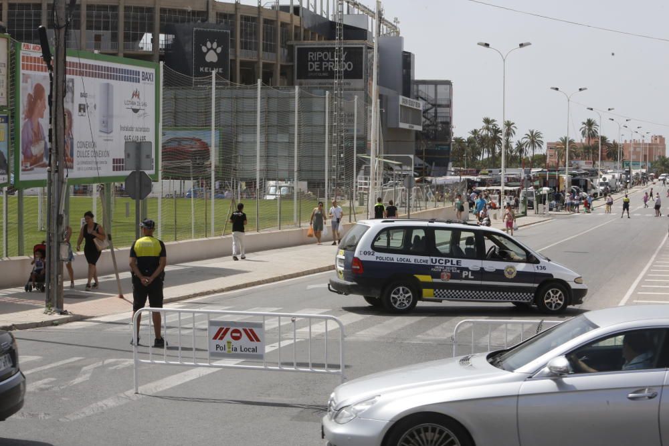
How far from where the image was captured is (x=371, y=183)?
34.7 meters

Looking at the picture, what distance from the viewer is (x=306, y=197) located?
126ft

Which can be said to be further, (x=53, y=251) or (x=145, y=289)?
(x=53, y=251)

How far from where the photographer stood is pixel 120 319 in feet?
50.4

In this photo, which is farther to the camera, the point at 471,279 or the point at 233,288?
the point at 233,288

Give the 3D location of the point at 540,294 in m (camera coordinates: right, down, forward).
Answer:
(3.83, 1.33, 16.27)

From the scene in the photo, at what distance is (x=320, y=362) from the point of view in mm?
9789

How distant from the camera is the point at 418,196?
5103 cm

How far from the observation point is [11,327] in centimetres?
1425

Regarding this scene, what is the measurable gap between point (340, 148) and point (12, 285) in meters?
40.1

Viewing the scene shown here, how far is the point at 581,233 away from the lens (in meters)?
44.4

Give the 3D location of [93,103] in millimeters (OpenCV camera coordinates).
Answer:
(-5869, -2898, 21281)

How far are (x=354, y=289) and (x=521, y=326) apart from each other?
6157mm

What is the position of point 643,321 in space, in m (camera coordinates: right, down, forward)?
(2.22, 0.71, 6.30)

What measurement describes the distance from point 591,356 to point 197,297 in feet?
43.7

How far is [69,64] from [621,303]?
13490 mm

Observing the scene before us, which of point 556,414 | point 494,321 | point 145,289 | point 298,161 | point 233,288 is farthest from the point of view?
point 298,161

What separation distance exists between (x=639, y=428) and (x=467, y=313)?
10.3m

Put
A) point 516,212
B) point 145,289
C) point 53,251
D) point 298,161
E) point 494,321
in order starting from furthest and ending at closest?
point 516,212
point 298,161
point 53,251
point 145,289
point 494,321

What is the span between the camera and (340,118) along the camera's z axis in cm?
6000

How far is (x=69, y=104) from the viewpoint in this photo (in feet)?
68.0

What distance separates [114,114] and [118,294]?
5.65 metres

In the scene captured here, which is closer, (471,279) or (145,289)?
(145,289)
